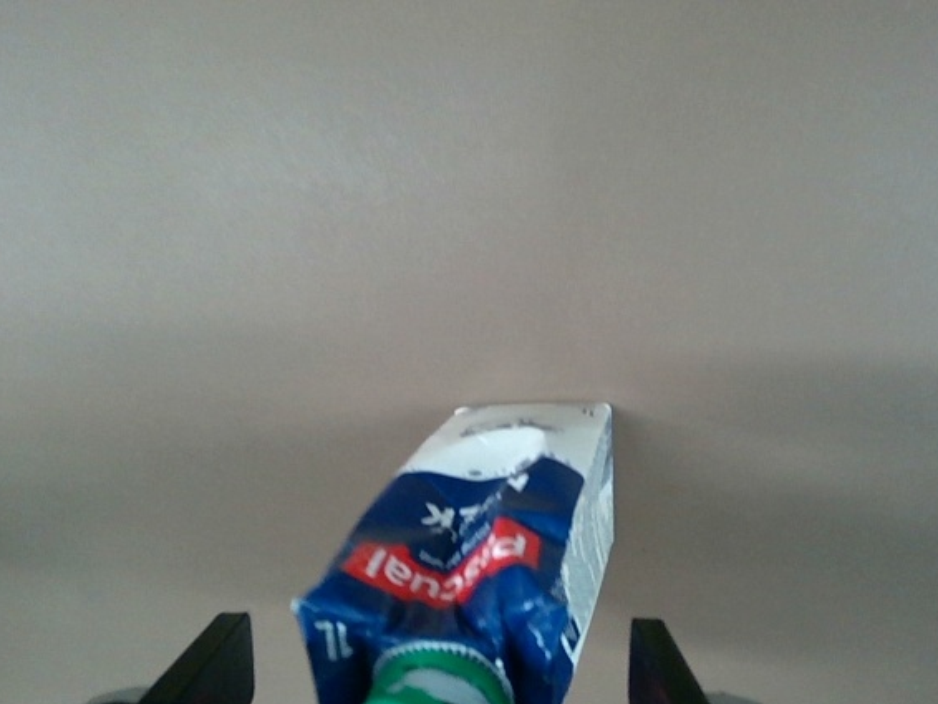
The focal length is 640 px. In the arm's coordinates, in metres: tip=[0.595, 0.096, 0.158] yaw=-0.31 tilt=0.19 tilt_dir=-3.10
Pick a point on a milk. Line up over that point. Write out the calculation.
Milk: at (478, 564)
Where the gripper would land: (447, 633)
Offset right in the image ≈ 0.010 m
Offset up in the image ≈ 0.022 m
Image right, in the arm's axes = (cos(yaw), sin(yaw)) = (cos(-0.31), sin(-0.31)) = (0.952, -0.305)
Image up, in the arm's axes = (-sin(yaw), cos(yaw)) = (0.305, 0.952)
Move = offset right × image right + offset up × image up = 0.010 × (0.952, -0.305) + 0.022 × (0.305, 0.952) = (0.016, 0.018) m
Target = tip + move = (0.595, 0.096) + (0.016, 0.018) = (0.611, 0.114) m
Distance to move = √(0.016² + 0.018²) = 0.024 m
Already lined up (within 0.02 m)? 0.024 ≥ 0.02, so no
